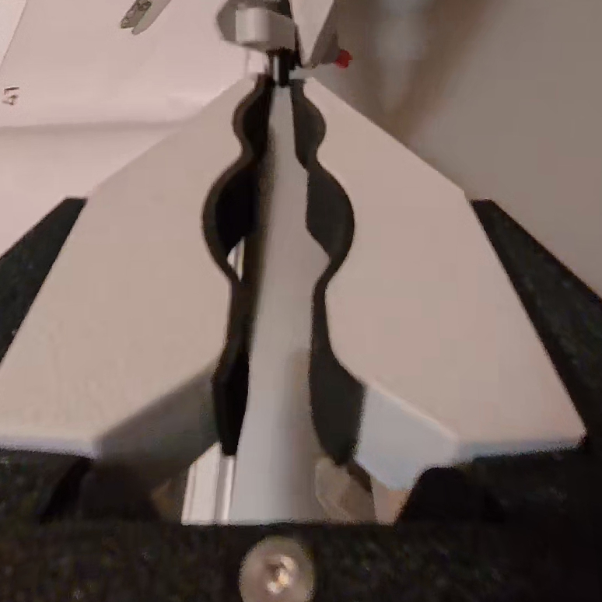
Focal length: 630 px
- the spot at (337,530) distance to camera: 6.0 cm
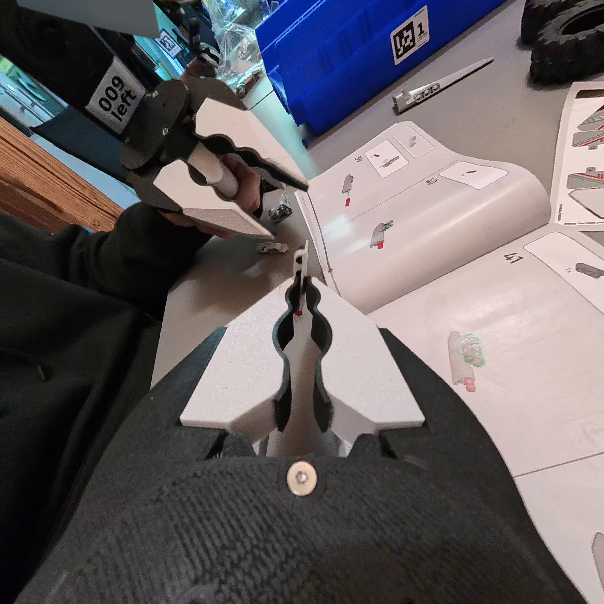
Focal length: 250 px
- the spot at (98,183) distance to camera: 285.3 cm
